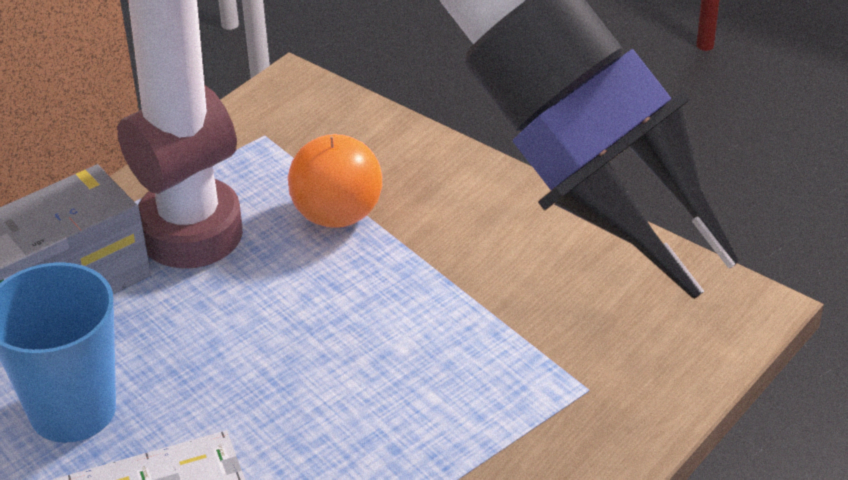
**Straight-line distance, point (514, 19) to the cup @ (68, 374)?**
~1.6 ft.

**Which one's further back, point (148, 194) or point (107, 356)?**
Point (148, 194).

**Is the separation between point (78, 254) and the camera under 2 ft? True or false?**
False.

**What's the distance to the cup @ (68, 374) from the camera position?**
~3.7 ft.

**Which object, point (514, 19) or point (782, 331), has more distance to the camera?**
Point (782, 331).

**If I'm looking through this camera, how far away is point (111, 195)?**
~4.2 ft.

